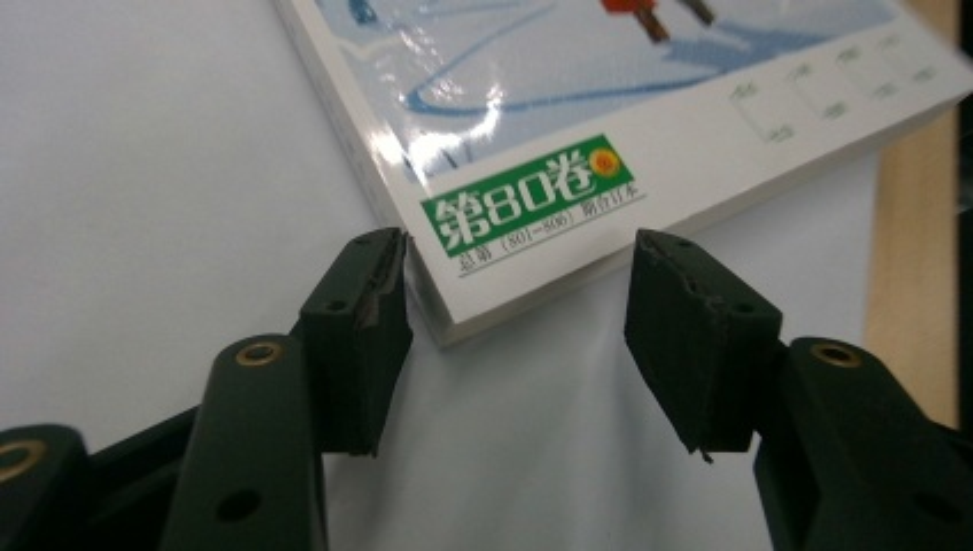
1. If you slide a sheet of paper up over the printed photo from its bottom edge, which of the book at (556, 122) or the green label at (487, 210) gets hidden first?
the green label
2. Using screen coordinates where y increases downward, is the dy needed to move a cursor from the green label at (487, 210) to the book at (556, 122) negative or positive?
negative
